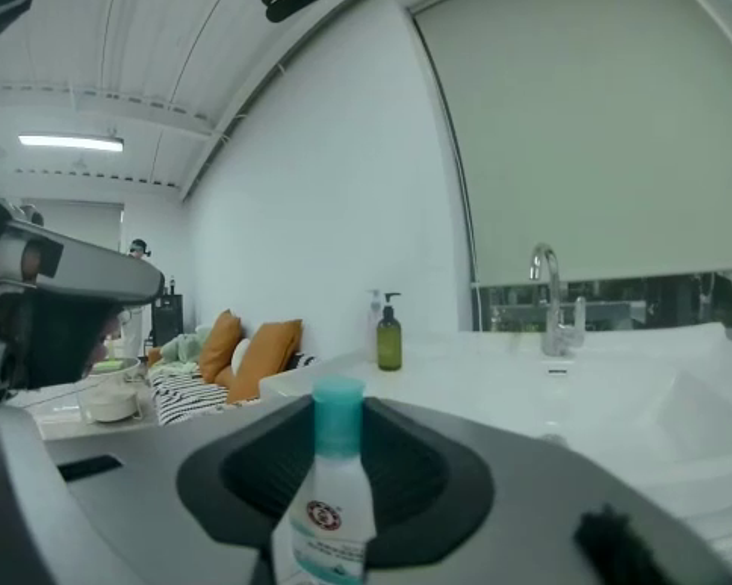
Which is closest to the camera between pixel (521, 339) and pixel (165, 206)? pixel (521, 339)
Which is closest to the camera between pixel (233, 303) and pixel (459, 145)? pixel (459, 145)
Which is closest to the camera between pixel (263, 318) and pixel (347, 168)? pixel (347, 168)
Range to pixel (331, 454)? 4 inches
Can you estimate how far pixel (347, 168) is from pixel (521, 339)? 35 inches
